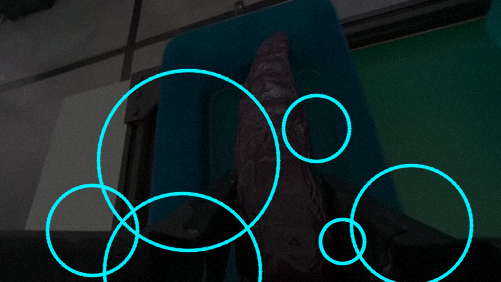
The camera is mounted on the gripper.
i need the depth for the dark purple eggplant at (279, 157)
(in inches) 3.6 inches.
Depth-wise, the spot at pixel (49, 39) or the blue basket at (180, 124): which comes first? The blue basket at (180, 124).
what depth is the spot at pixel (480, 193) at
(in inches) 6.3 inches.
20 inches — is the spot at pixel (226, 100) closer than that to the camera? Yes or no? Yes.
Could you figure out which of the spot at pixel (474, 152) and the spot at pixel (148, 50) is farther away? The spot at pixel (148, 50).
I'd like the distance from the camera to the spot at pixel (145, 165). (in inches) 8.8 inches.
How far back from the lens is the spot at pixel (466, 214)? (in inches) 6.2 inches.
